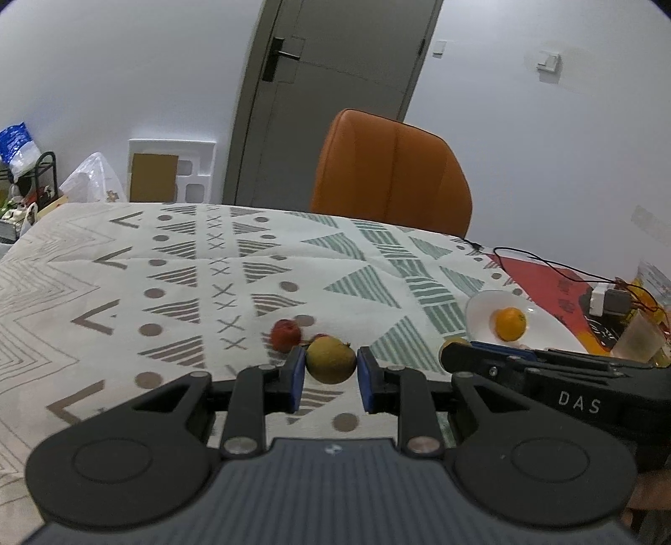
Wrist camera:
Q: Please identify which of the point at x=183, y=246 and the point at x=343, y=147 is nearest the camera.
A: Pretty sure it's the point at x=183, y=246.
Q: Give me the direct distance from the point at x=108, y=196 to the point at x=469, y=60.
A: Approximately 177.8 cm.
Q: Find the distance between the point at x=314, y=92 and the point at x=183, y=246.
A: Close to 140.6 cm.
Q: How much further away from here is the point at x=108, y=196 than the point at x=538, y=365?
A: Roughly 99.9 cm.
